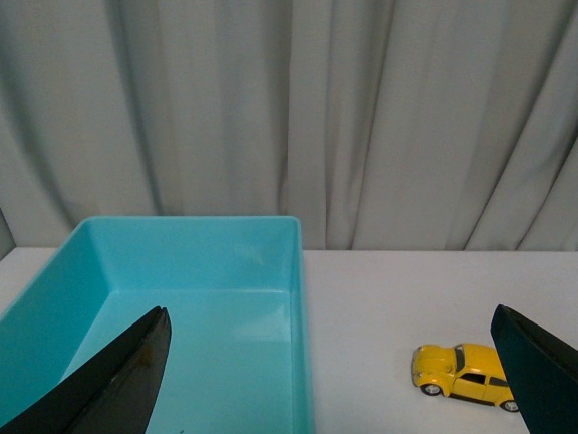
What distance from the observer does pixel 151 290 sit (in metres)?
0.484

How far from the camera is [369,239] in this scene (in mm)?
560

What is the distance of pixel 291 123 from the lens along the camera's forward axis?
45.3cm

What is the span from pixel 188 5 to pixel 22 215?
35.6cm

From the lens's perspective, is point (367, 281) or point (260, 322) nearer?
point (260, 322)

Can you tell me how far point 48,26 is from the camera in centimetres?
40.7

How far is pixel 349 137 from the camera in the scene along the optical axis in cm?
47.8

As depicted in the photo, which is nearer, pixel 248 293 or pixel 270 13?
pixel 270 13

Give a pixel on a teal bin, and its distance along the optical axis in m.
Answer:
(200, 321), 0.440 m

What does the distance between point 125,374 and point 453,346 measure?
41.2 centimetres

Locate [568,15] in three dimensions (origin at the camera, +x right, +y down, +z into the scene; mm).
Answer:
(284, -204, 408)

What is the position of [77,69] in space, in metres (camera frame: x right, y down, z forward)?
(-0.214, -0.149, 0.405)

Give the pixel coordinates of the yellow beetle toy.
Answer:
(467,374)

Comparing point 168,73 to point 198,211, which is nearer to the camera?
point 168,73

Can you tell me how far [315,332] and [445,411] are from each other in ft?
0.479

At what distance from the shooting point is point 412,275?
0.521 m

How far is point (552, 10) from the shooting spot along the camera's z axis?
408 millimetres

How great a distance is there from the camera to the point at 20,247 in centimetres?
56.6

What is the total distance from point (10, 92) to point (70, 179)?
117 mm
